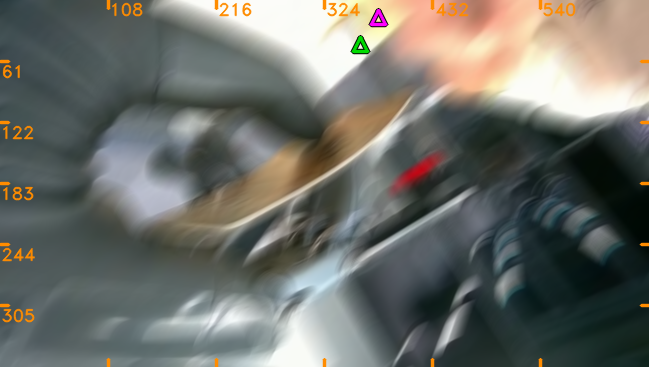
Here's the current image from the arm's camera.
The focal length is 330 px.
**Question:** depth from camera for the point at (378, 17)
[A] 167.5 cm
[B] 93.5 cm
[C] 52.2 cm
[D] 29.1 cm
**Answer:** C

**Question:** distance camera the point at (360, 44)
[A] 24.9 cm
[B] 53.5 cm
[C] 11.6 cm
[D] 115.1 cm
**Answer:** B

